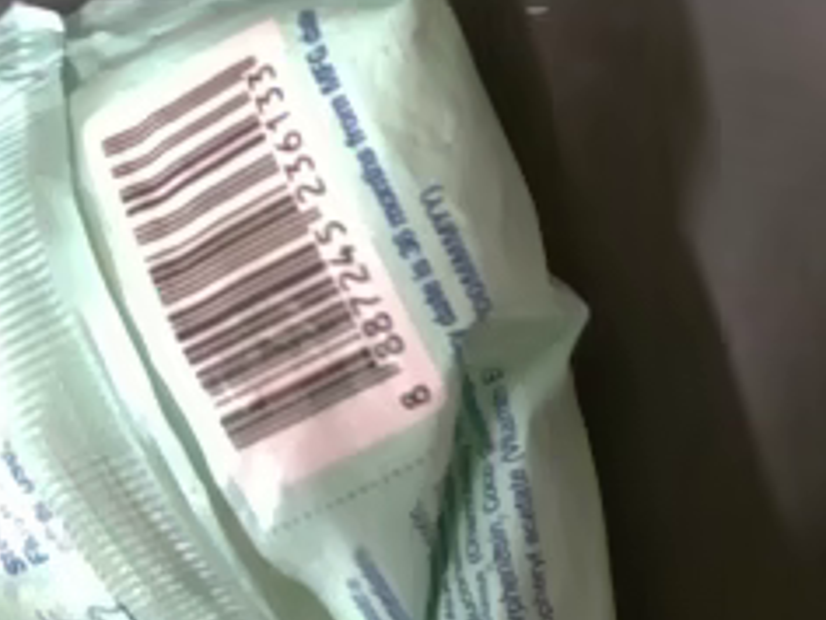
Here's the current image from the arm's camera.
Need the barcode label located at (299, 355)'s length. Measure in centimetres. Tell me briefly.
It measures roughly 3.1 cm.
The green packet located at (96, 415) — depth? Measure in centimetres. Tell me briefly.
It's 8.7 cm away.
I'm curious how wide the barcode label located at (299, 355) is. Measure in centimetres. Tell me briefly.
1.7 cm wide.
